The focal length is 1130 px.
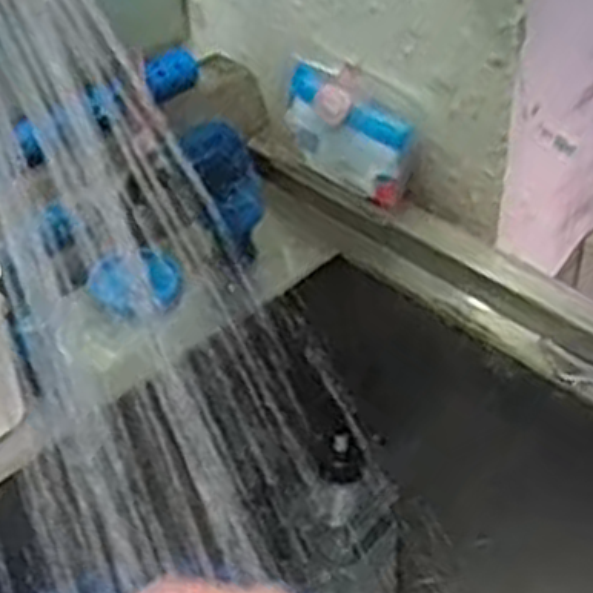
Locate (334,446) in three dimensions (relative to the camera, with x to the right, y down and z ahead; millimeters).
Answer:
(27, 109, 818)

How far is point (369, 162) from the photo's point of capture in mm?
763

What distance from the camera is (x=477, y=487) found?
0.88 meters

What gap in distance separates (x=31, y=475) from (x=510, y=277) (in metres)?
0.32

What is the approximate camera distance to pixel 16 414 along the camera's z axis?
67.7 cm

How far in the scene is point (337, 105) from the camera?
77.1 centimetres

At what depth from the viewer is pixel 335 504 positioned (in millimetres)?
827

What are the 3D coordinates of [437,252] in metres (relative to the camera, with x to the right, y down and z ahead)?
(0.094, -0.029, 0.754)

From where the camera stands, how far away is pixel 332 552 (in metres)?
0.83

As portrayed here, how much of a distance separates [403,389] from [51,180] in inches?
12.41

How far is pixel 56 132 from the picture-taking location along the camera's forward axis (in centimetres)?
65.8

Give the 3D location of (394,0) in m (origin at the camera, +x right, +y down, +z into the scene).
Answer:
(0.063, -0.187, 0.734)

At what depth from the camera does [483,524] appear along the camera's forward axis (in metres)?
0.89

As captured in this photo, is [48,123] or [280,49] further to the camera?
[280,49]

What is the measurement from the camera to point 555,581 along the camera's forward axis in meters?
0.90

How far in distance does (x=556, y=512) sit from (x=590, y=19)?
377 millimetres

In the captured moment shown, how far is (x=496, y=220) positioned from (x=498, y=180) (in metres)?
0.03

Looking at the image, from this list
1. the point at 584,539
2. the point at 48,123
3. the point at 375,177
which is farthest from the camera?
the point at 584,539

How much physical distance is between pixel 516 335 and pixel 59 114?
0.31 metres

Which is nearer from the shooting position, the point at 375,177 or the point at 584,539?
the point at 375,177

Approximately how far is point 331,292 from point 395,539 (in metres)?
0.20

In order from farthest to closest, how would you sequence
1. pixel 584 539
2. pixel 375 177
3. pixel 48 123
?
pixel 584 539, pixel 375 177, pixel 48 123
